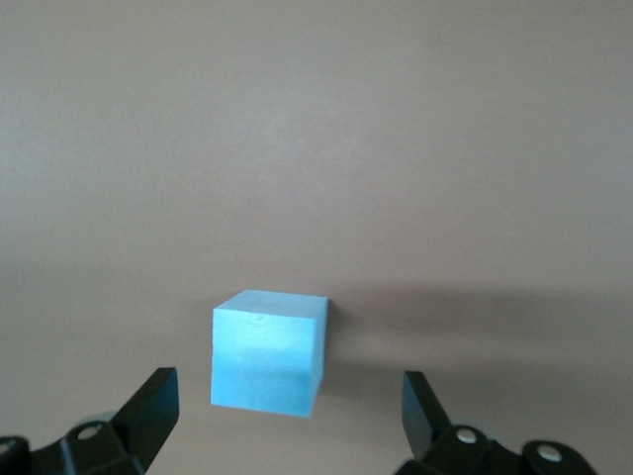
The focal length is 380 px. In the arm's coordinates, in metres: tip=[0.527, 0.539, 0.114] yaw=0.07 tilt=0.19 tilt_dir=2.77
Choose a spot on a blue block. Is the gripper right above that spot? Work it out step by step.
Blue block: pixel (269, 333)
Spot straight below the gripper: (310, 350)
Gap right in the picture ≈ -0.021 m
Gap up in the picture ≈ 0.009 m
Picture right, in the arm's axes = (cos(yaw), sin(yaw)) = (cos(0.07), sin(0.07)) = (0.998, 0.070)
Picture up, in the arm's axes = (-sin(yaw), cos(yaw)) = (-0.070, 0.998)
Move = gap right * picture right + gap up * picture up = -0.021 * (0.998, 0.070) + 0.009 * (-0.070, 0.998) = (-0.022, 0.008) m
Target = tip + move = (0.527, 0.539) + (-0.022, 0.008) = (0.505, 0.547) m
Length of the move = sqrt((-0.022)^2 + 0.008^2) = 0.023 m
Lined up (within 0.02 m)? 0.023 >= 0.02, so no
